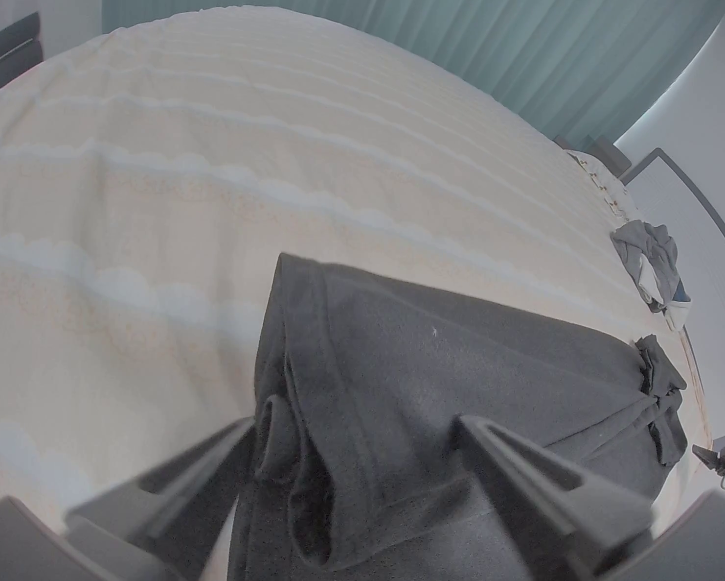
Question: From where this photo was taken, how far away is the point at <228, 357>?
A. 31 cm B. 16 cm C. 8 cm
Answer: C

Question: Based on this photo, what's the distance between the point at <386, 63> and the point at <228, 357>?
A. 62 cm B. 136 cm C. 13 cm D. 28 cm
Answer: A

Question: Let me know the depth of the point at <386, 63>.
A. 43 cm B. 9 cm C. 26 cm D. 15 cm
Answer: A

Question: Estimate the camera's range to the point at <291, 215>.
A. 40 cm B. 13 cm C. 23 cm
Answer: B

